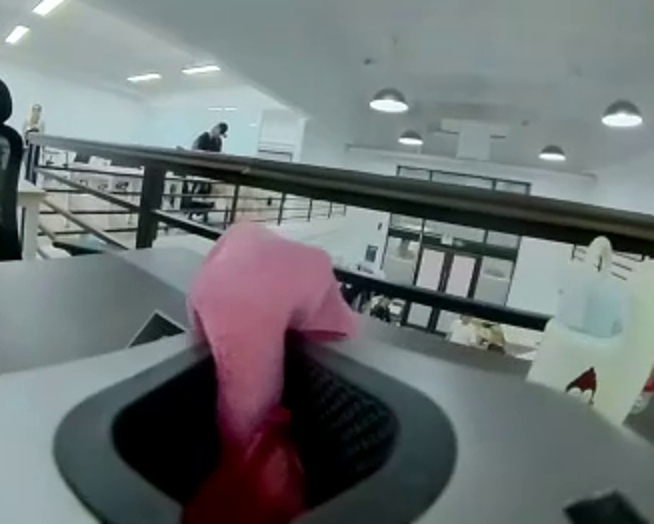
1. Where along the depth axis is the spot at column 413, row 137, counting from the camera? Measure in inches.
Approximately 240.7 in
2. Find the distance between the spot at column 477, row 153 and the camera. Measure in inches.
Approximately 231.2 in
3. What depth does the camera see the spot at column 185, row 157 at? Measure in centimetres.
Approximately 82.9 cm
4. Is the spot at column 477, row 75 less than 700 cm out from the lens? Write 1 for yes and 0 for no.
1
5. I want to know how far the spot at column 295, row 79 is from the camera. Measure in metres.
Approximately 4.237 m
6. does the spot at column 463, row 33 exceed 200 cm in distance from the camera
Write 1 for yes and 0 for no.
1
